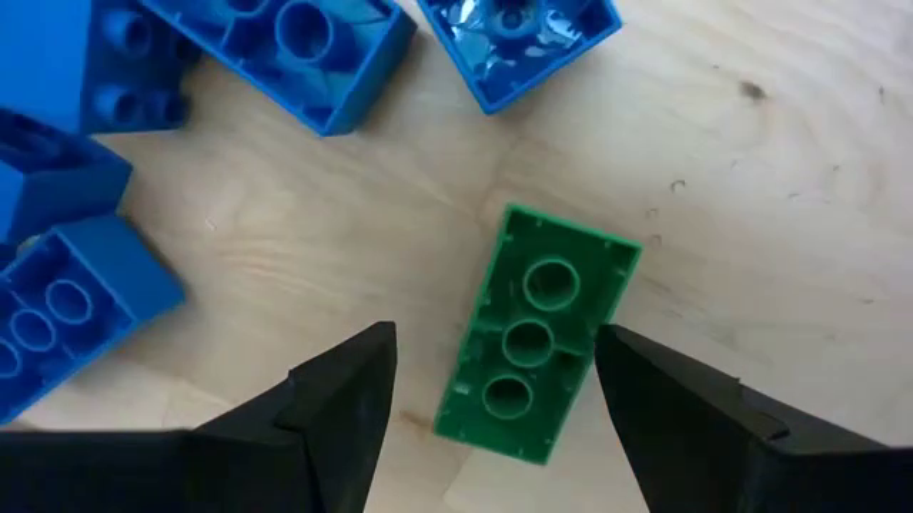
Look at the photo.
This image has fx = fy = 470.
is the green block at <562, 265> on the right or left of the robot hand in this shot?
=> Right.
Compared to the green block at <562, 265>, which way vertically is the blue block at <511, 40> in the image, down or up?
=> Up.
